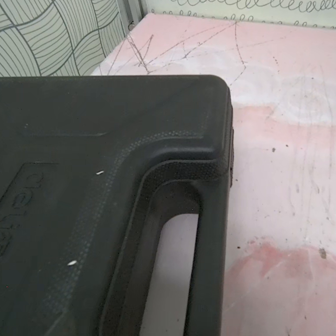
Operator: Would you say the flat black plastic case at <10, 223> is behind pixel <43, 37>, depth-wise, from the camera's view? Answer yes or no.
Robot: no
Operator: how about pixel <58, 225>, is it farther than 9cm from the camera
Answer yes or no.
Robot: yes
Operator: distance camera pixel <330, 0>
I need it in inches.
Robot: From where the picture was taken, pixel <330, 0> is about 13.3in away.
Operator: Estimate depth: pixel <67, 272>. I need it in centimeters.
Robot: Pixel <67, 272> sits 12.2cm from the camera.
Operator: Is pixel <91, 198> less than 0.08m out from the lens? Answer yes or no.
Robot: no
